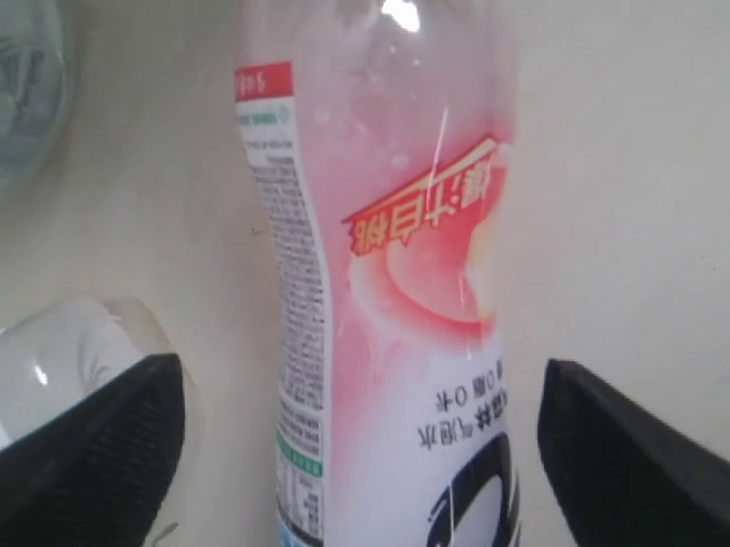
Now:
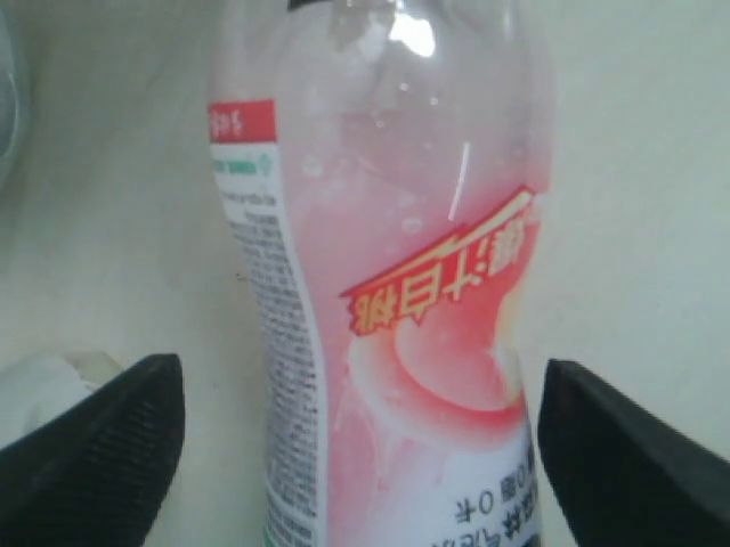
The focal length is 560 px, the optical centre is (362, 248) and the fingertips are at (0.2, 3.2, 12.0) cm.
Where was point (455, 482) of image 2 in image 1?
[435, 377]
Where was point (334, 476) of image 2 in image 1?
[337, 374]
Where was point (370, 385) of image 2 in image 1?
[367, 297]
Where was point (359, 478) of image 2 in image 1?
[358, 374]
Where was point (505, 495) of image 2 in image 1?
[477, 392]
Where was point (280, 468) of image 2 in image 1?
[292, 374]
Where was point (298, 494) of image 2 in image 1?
[308, 392]
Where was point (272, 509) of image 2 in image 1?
[285, 412]
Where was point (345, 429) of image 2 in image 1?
[346, 334]
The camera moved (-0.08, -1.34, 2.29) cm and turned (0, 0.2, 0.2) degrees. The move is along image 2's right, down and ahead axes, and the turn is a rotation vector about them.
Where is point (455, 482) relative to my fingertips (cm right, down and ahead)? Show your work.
Same point in image 1: (435, 377)
Lens distortion: small
With the camera's turn undone = (435, 377) rotated by (0, -0.2, -0.2) degrees = (433, 377)
Disparity in y = 377 − 482 = -105 px
Pixels from centre = 377 − 248 = 129 px
Depth = (focal length × move down − pixels from centre × move ahead) / disparity = (560 × (-1.34) − 129 × 2.29) / (-105) = (-750.4 − 295.41) / (-105) = -1045.81 / (-105) = 10.0 cm
Right of the camera = (x − centre x) × depth / focal length = (455 − 362) × 10.0 / 560 = 1.7 cm
Down from the camera = (y − centre y) × depth / focal length = (482 − 248) × 10.0 / 560 = 4.2 cm
Offset = (right, down, depth) − fingertips = (1.7, 4.2, 10.0) − (0.2, 3.2, 12.0) = (1.5, 1.0, -2.0) cm
Between the fingers? yes
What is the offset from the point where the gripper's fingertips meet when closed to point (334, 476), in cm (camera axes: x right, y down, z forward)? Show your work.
Same point in image 1: (337, 374)
Lens distortion: small
With the camera's turn undone = (337, 374) rotated by (0, -0.2, -0.2) degrees = (335, 374)
Disparity in y = 374 − 476 = -102 px
Pixels from centre = 374 − 248 = 126 px
Depth = (focal length × move down − pixels from centre × move ahead) / disparity = (560 × (-1.34) − 126 × 2.29) / (-102) = (-750.4 − 288.54) / (-102) = -1038.94 / (-102) = 10.2 cm
Right of the camera = (x − centre x) × depth / focal length = (334 − 362) × 10.2 / 560 = -0.5 cm
Down from the camera = (y − centre y) × depth / focal length = (476 − 248) × 10.2 / 560 = 4.2 cm
Offset = (right, down, depth) − fingertips = (-0.5, 4.2, 10.2) − (0.2, 3.2, 12.0) = (-0.7, 1.0, -1.8) cm
Between the fingers? yes
